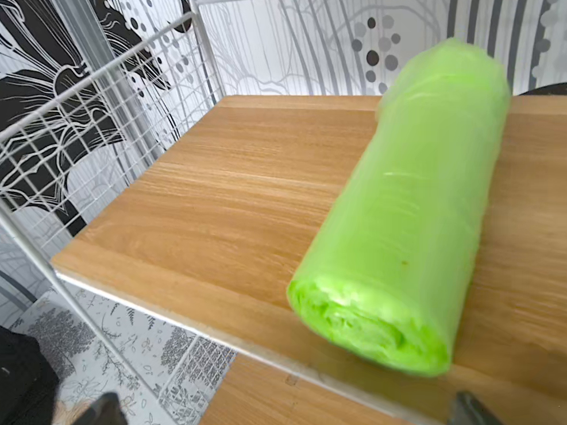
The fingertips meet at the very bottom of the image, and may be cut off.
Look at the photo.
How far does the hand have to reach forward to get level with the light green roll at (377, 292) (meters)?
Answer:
The light green roll at (377, 292): 0.023 meters.
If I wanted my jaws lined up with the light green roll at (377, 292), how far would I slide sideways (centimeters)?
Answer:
Close to 2.5 centimeters to the right.
